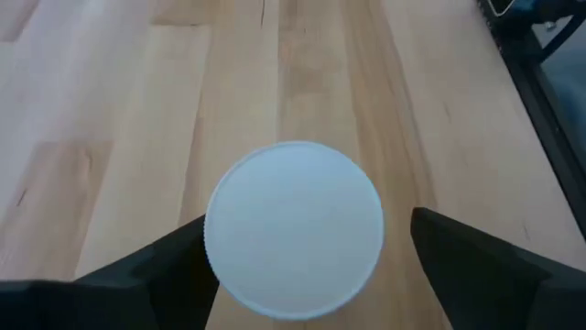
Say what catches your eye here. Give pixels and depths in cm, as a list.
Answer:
- orange bottle (293, 225): 7.4 cm

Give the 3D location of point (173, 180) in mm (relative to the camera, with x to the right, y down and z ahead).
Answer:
(-80, 9, 194)

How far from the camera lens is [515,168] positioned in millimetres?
208

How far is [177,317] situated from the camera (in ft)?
0.226

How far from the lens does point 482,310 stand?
72 millimetres

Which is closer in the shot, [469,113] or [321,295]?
[321,295]

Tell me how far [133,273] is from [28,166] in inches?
7.68

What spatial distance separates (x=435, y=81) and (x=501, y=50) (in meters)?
0.070

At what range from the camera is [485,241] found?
7.6cm

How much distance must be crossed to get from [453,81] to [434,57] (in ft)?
0.086

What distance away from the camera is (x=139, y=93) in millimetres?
218

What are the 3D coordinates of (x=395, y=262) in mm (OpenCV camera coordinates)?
(61, 59, 182)

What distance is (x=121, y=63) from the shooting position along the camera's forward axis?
0.228 meters

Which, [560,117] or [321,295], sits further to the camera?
[560,117]

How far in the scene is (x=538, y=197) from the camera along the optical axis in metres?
0.198

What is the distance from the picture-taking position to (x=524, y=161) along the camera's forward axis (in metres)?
0.211
